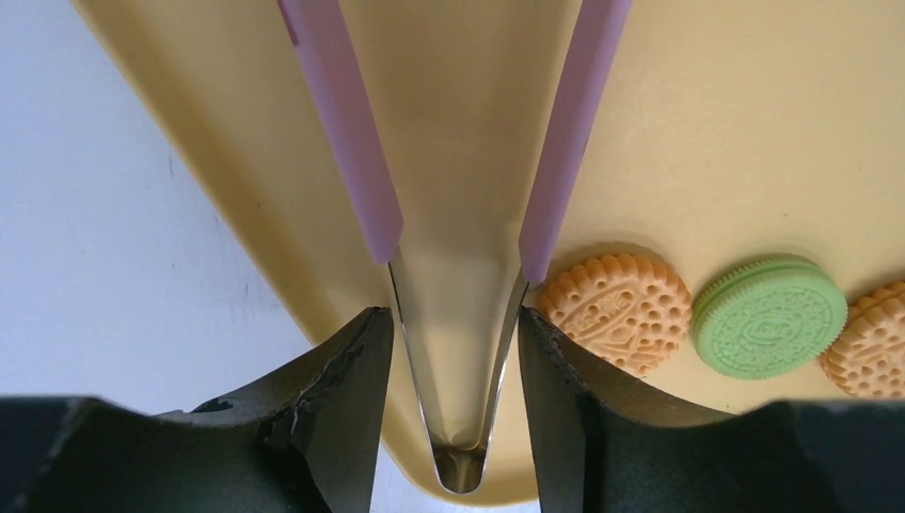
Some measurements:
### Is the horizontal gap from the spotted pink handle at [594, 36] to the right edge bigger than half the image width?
no

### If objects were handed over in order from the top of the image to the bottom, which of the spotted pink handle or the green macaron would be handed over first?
the spotted pink handle

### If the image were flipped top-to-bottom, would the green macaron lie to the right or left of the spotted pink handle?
right

